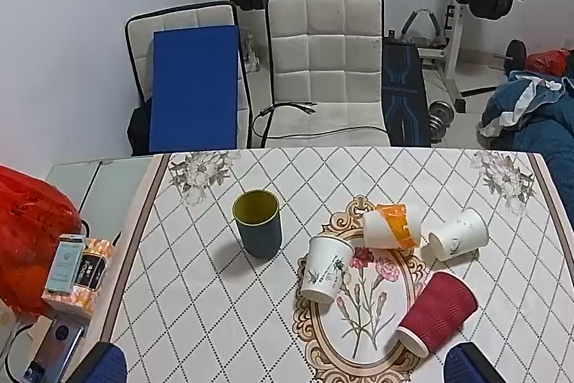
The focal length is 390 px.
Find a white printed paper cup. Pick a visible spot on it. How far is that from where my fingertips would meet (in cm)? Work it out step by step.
Where the fingertips would meet: at (281, 329), depth ≈ 13.1 cm
White printed paper cup: at (331, 253), depth ≈ 56.2 cm
Ahead = object depth - fingertip depth = 56.2 - 13.1 = 43.1 cm
Right of the fingertips ≈ 7.1 cm
Down from the fingertips ≈ 0.2 cm
Total distance = √(ahead² + right² + down²) = √(43.1² + 7.1² + 0.2²) = 43.7 cm
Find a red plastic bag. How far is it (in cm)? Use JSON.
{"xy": [10, 219], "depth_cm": 54.4}
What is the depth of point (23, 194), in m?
0.563
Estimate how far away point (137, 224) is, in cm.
70.7
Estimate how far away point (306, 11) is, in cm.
113.1
